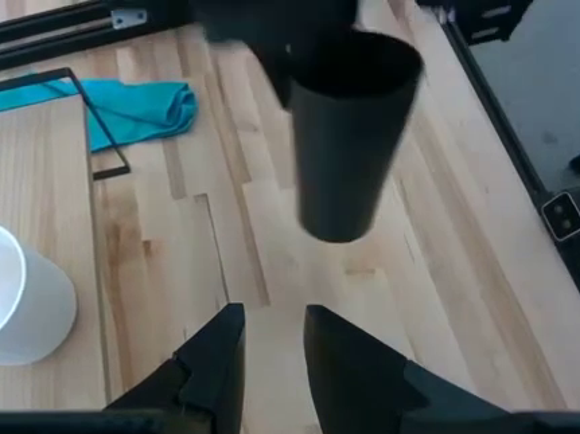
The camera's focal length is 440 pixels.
<question>If the camera had to face away from the teal cloth @ (148, 109), which way would it rotate, right or left?
A) right
B) left</question>
<answer>A</answer>
<question>Within the frame, could more equal-width items be lined up side by side to the right of the teal cloth @ (148, 109) than to its left?
A) no
B) yes</question>
<answer>B</answer>
